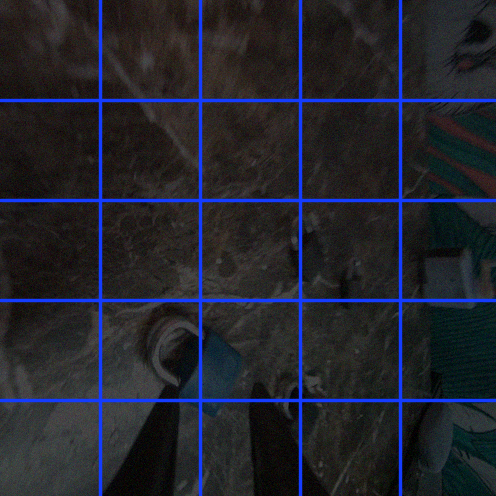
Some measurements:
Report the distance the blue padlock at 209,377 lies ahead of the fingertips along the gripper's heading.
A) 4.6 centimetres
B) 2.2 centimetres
A)
